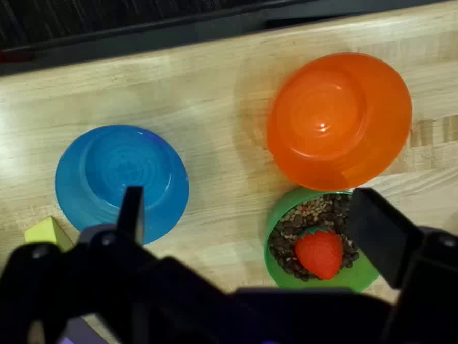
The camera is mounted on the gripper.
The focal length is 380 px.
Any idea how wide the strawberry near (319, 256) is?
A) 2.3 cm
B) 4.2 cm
B
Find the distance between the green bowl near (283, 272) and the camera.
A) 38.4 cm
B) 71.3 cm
A
